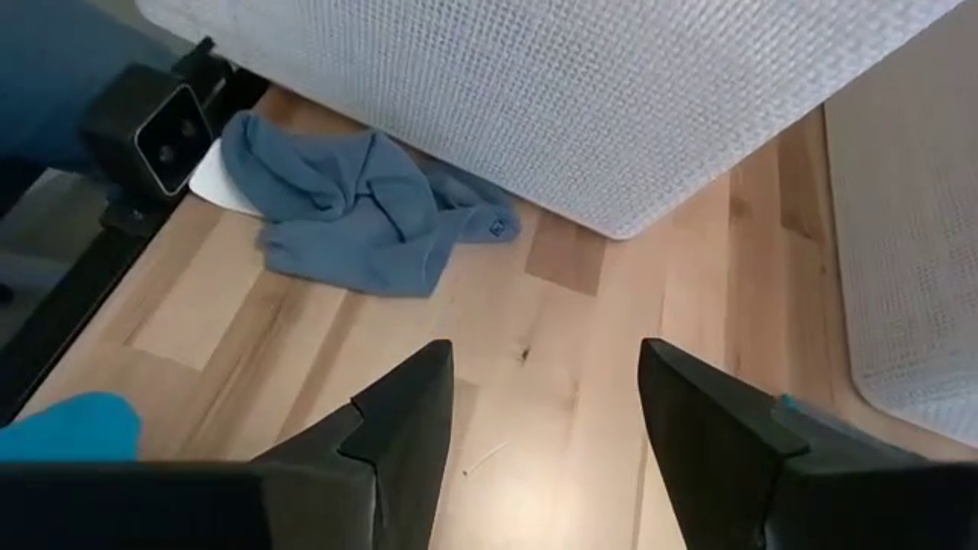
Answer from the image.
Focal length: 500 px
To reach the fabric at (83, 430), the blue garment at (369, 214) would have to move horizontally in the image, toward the left.
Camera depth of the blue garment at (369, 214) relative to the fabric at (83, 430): farther.
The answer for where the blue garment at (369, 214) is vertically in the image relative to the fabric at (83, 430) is up.
